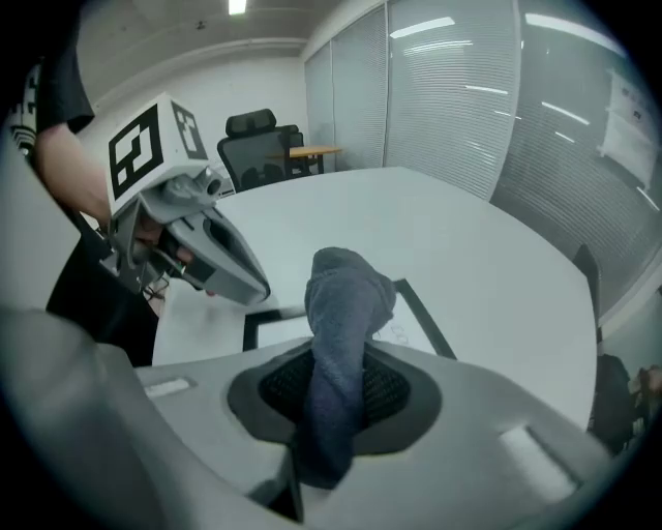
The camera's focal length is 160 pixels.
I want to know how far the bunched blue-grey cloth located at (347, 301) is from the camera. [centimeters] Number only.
9.5
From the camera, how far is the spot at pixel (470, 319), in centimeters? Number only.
15.4
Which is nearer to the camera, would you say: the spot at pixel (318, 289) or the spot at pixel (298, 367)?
spot at pixel (298, 367)
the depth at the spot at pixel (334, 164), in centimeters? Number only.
232.0
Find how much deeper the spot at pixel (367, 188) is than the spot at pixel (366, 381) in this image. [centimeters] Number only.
39.6
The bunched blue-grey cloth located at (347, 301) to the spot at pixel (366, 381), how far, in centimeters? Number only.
4.8
